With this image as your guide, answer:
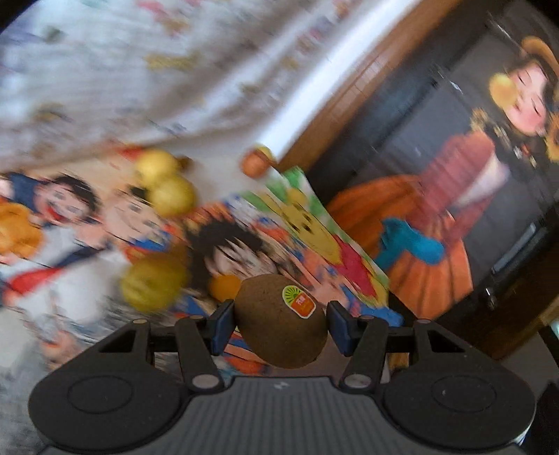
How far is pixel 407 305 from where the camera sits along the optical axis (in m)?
0.858

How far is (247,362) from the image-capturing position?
8.95 inches

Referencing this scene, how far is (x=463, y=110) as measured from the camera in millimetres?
584

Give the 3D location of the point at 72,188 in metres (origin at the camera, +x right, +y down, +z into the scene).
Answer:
(-0.229, -0.060, 0.212)

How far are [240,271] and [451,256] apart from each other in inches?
30.07

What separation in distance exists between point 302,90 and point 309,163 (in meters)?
0.185

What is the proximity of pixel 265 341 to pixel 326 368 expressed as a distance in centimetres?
18.9

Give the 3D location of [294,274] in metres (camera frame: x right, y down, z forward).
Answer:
(0.019, 0.047, 0.386)

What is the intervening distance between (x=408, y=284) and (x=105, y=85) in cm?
95.2

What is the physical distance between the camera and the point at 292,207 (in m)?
0.562

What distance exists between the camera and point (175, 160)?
0.983 ft

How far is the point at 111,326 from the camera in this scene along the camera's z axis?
0.530ft

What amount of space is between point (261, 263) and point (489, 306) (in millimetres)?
871

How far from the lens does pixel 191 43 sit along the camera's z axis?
0.658ft

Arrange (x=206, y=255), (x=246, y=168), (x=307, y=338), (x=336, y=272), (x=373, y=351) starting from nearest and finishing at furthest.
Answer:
(x=373, y=351) < (x=307, y=338) < (x=206, y=255) < (x=336, y=272) < (x=246, y=168)

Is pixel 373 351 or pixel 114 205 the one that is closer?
pixel 373 351

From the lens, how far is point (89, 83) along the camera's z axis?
0.149 meters

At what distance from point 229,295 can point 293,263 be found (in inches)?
6.58

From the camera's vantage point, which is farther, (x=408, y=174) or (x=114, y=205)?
(x=408, y=174)

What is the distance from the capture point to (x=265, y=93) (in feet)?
1.345

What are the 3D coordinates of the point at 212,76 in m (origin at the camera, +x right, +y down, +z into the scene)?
(-0.095, -0.227, 0.293)

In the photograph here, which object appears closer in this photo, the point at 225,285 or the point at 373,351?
the point at 373,351

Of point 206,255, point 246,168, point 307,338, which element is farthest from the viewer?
point 246,168
